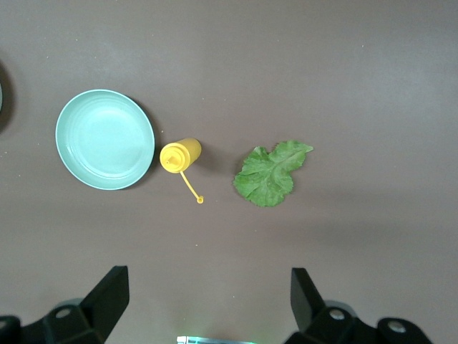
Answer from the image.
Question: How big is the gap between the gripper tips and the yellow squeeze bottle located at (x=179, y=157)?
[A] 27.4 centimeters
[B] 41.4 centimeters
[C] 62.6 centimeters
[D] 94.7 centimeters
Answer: A

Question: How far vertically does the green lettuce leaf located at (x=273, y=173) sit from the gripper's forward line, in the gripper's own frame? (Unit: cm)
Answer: Up 1.3 centimeters.

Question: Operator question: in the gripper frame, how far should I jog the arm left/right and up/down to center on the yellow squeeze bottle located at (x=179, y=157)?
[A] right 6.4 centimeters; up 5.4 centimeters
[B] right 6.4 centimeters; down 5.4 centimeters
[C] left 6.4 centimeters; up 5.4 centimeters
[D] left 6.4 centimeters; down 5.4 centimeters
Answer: C

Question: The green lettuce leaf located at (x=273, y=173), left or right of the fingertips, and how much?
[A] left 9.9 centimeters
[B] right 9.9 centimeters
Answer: B

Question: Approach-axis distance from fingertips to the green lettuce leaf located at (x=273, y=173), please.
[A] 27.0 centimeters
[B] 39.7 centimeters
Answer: B

